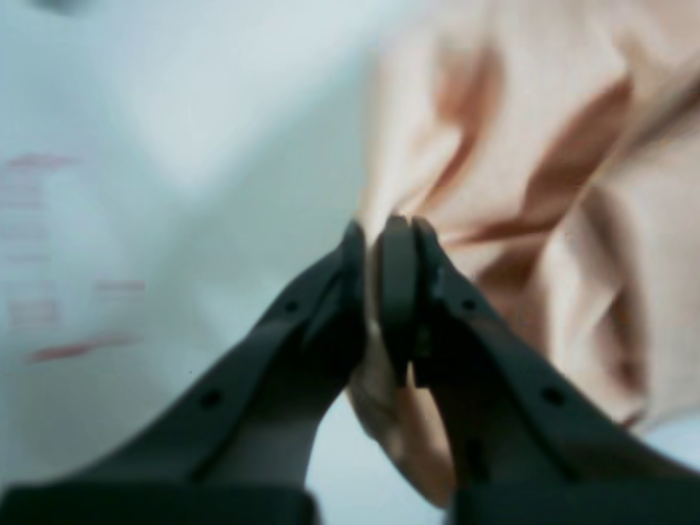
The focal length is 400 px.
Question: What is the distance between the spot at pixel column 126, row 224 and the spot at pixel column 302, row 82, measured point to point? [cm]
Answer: 16.6 cm

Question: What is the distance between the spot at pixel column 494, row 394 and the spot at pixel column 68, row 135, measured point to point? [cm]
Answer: 39.3 cm

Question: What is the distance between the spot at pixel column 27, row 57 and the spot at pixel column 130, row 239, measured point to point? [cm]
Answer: 21.7 cm

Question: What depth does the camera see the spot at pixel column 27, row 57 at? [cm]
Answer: 37.4 cm

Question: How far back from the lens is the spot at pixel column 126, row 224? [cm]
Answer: 30.8 cm

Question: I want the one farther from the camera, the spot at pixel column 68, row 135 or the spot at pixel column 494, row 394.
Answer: the spot at pixel column 68, row 135

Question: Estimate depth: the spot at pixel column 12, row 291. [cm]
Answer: 32.8 cm

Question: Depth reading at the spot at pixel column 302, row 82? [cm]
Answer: 27.5 cm

